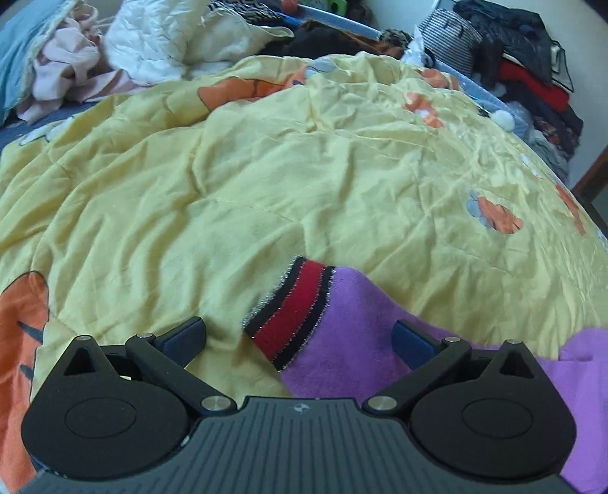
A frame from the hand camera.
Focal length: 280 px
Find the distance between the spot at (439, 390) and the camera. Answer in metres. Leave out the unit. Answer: 0.061
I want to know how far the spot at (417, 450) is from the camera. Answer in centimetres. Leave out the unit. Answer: 4.3
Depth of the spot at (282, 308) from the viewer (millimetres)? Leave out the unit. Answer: 153
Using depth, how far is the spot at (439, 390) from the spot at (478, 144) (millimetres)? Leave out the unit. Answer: 442
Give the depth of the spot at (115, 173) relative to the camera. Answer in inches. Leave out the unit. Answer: 7.1
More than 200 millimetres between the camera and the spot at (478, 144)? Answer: yes
